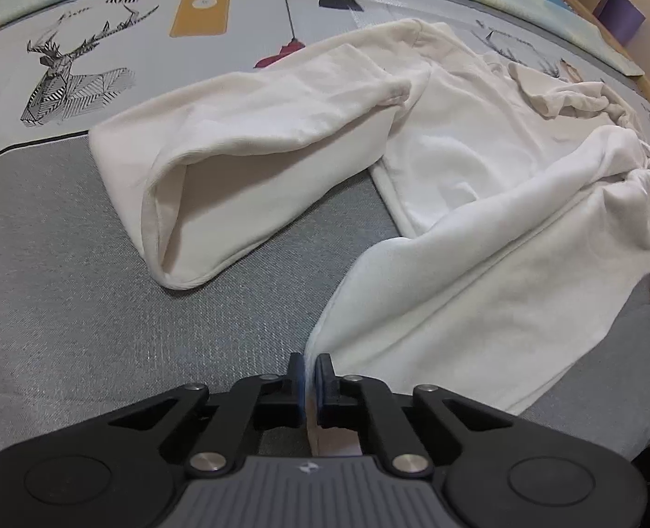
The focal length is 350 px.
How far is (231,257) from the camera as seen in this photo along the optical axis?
0.197 meters

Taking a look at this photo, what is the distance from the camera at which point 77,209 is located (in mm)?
192

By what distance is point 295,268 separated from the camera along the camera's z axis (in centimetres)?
20.7

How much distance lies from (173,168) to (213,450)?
0.153 metres

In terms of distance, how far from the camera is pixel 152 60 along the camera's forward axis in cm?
25.4

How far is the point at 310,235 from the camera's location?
0.217 m

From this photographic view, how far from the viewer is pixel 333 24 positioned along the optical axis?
320mm

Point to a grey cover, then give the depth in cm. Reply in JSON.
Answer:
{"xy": [88, 293], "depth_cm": 17.6}

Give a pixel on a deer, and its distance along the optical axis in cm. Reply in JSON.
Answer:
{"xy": [66, 84], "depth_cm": 22.9}

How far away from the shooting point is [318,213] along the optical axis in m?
0.224

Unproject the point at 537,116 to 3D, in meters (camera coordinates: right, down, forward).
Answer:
(0.252, -0.177, 0.325)

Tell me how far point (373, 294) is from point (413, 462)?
11.6 centimetres

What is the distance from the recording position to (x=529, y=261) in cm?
20.8

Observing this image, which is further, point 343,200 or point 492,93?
point 492,93

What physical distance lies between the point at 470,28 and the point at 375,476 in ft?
1.832

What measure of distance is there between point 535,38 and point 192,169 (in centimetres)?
66.0

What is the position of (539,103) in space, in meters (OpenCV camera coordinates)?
(0.260, -0.195, 0.324)

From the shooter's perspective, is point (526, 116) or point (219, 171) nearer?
point (219, 171)

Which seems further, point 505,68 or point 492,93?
point 505,68
